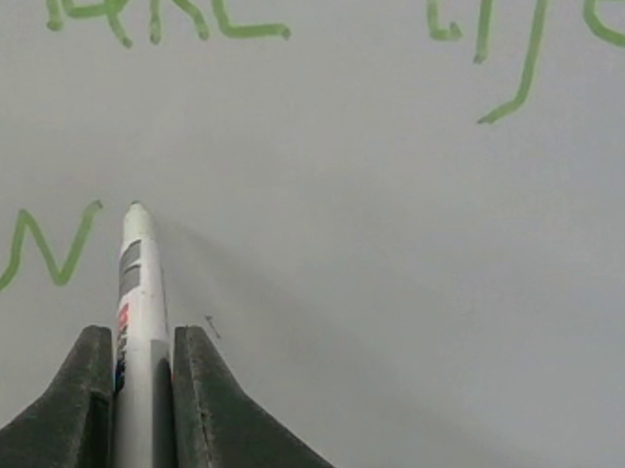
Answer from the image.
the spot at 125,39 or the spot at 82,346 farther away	spot at 125,39
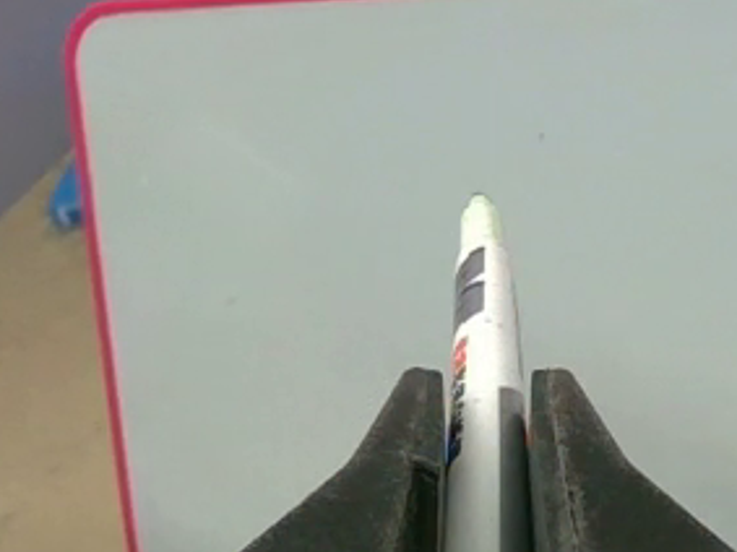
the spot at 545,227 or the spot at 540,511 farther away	spot at 545,227
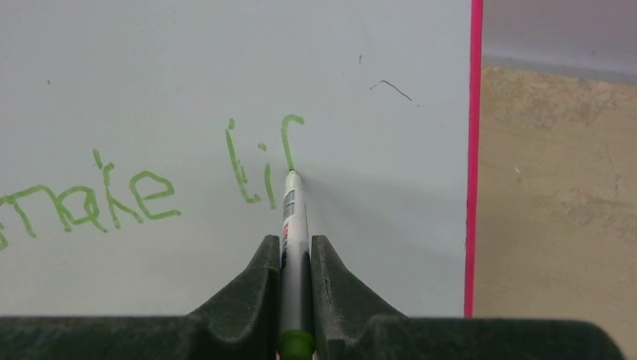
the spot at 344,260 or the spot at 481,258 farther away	spot at 481,258
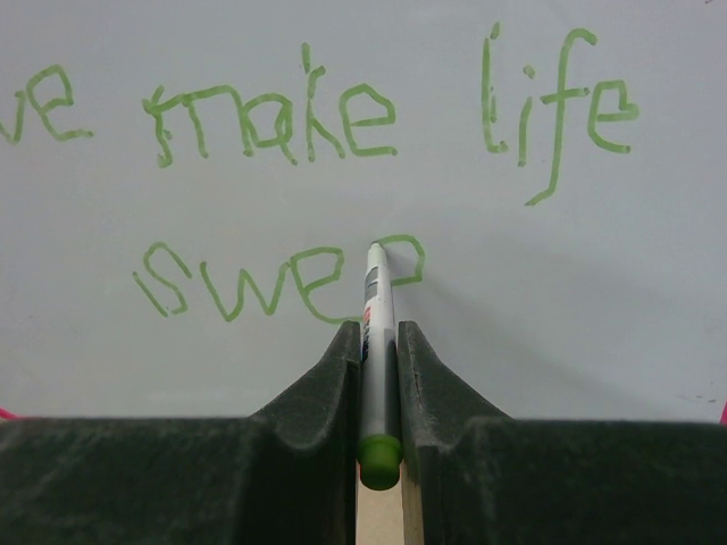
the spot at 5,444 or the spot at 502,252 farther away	spot at 502,252
